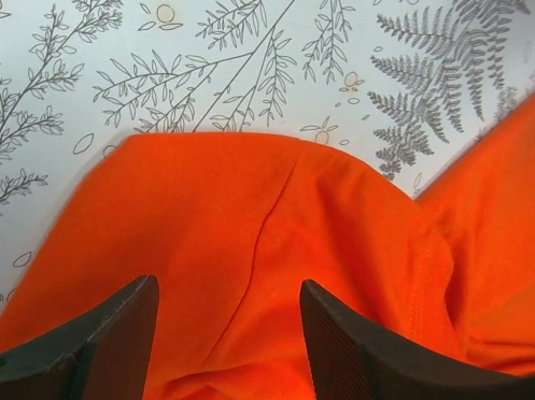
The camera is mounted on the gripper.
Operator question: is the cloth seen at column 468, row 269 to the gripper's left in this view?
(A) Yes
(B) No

B

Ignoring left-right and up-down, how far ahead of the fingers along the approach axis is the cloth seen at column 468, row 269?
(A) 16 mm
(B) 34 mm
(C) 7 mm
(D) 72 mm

D

